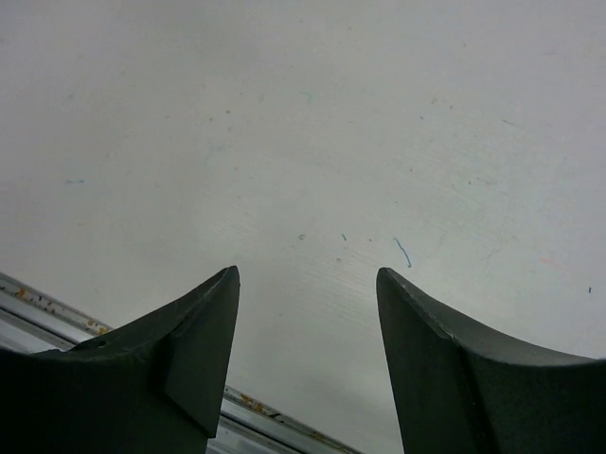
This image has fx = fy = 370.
The range from the camera to the point at (284, 148) is 29.6 cm.
The depth of the point at (139, 177) is 29.0 cm.
The point at (327, 385) is at a depth of 24.7 cm.
Measured from the camera, the closer of the point at (197, 300) and the point at (273, 173) is the point at (197, 300).
